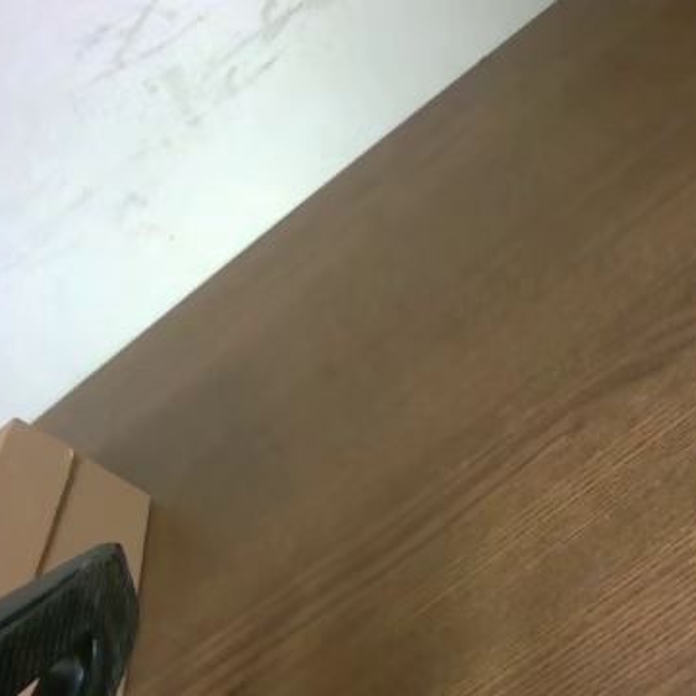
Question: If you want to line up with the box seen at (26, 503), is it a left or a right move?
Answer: It's left for the box.

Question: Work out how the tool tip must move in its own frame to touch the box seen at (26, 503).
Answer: You'd move 22.0 cm to the left, 14.2 cm down and 19.2 cm forward.

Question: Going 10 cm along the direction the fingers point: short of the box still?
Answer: yes

